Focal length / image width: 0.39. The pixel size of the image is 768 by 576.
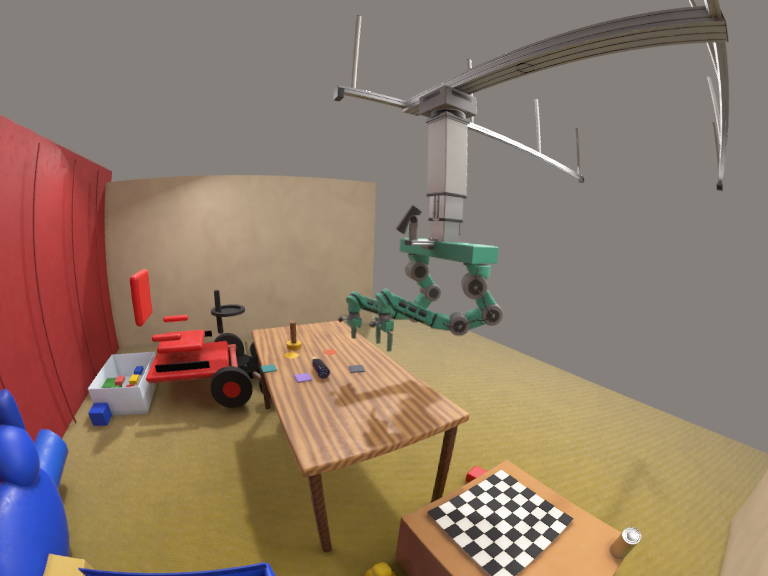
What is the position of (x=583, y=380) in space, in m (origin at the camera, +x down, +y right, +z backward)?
(1.154, 2.488, -3.054)

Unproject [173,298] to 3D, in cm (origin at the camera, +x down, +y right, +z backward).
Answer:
(14.9, -298.1, -353.4)

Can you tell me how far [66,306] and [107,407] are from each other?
3.695 ft

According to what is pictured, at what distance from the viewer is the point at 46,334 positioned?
134.5 centimetres

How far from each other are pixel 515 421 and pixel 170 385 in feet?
11.72

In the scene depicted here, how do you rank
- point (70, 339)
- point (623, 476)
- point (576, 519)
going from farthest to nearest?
point (70, 339)
point (623, 476)
point (576, 519)

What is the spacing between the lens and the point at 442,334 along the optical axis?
475.7cm

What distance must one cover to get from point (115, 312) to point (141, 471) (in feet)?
9.37

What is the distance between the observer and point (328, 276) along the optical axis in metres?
4.68

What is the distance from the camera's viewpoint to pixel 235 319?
13.316 ft

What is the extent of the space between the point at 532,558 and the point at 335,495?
4.199 ft

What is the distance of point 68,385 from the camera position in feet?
5.35

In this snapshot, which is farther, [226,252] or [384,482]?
[226,252]

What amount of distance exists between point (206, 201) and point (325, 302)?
2404 millimetres

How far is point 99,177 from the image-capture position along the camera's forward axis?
246.4cm

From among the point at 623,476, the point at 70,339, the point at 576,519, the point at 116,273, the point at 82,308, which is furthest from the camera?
the point at 116,273

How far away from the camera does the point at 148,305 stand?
7.643 ft

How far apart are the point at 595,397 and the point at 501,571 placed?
273.0cm

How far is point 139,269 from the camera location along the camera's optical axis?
320.3 cm

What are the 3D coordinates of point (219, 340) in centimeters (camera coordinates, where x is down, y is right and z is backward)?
(61.1, -191.3, -310.1)

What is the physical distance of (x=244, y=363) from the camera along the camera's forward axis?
3.11 metres

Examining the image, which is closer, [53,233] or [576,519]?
[576,519]

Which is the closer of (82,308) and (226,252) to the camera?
(82,308)
